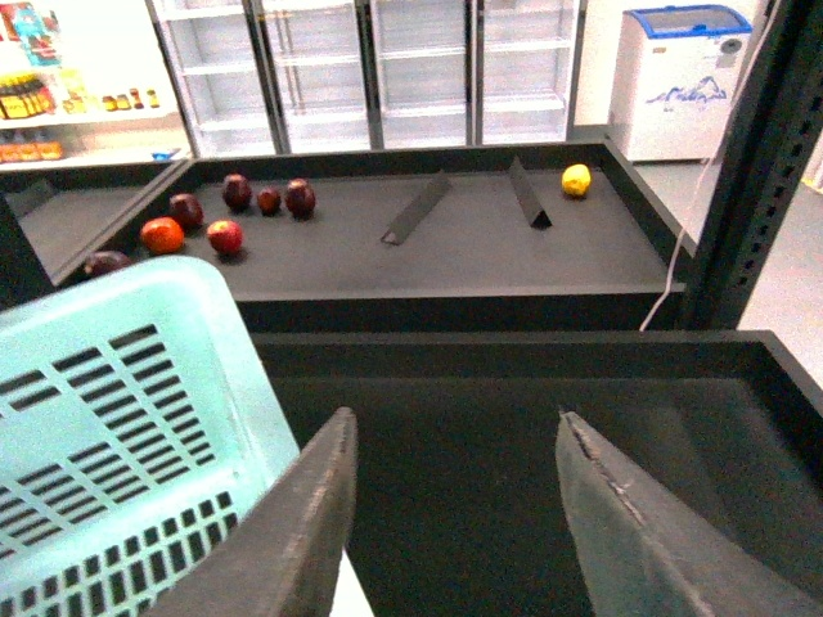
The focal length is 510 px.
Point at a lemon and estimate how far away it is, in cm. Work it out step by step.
Position in the image: (575, 176)
Edge pixels: (576, 165), (576, 197)
Apparent size = 197 - 165 = 32 px
Physical size ~ 8.0 cm
Distance from the camera = focal length * physical size / apparent size = 510 * 8.0 / 32 = 127.5 cm
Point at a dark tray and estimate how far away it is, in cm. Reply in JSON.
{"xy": [512, 289], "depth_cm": 82.6}
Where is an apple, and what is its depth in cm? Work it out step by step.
Position in the image: (224, 234)
Edge pixels: (207, 237), (242, 237)
Apparent size = 242 - 207 = 35 px
Physical size ~ 7.2 cm
Distance from the camera = focal length * physical size / apparent size = 510 * 7.2 / 35 = 104.9 cm
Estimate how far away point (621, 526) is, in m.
0.073
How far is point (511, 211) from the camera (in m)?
1.209
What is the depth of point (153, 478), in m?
0.371
